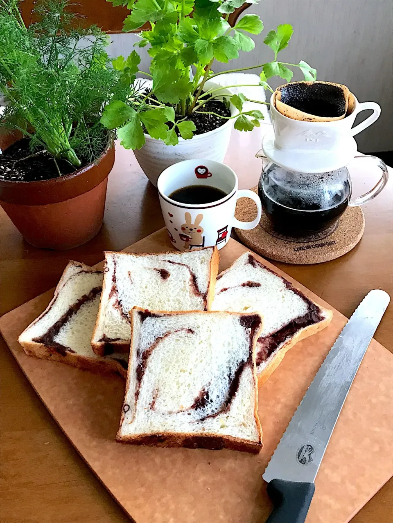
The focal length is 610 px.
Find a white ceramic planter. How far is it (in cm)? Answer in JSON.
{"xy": [186, 148], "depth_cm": 70.2}
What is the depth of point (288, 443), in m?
0.541
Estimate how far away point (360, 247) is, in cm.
71.1
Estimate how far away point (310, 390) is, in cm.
57.5
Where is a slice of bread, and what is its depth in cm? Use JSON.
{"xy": [192, 381], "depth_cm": 57.1}
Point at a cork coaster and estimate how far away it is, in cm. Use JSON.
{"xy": [304, 244], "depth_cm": 70.9}
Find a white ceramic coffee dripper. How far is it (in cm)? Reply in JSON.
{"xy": [315, 139], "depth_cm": 61.0}
